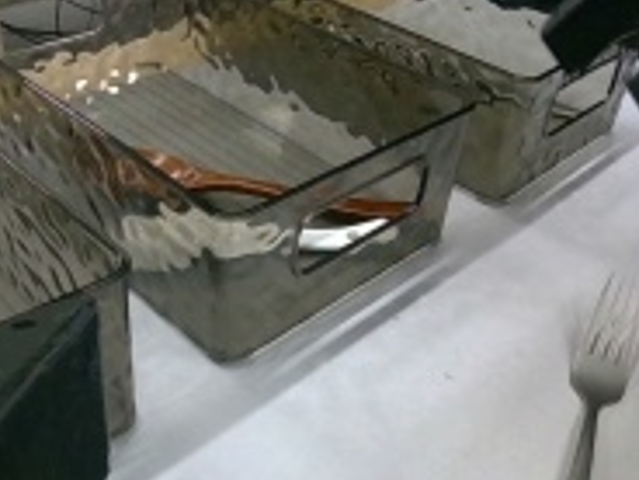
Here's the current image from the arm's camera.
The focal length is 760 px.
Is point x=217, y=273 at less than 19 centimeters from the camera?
No

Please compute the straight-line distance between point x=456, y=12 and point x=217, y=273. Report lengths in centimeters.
Approx. 36.1 centimeters

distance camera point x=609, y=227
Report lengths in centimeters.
Approx. 41.6 centimeters

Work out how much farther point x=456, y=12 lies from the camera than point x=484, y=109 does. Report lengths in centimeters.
Approx. 16.1 centimeters

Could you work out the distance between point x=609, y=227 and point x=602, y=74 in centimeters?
Approx. 9.8 centimeters

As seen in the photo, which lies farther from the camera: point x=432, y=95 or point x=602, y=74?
Point x=602, y=74

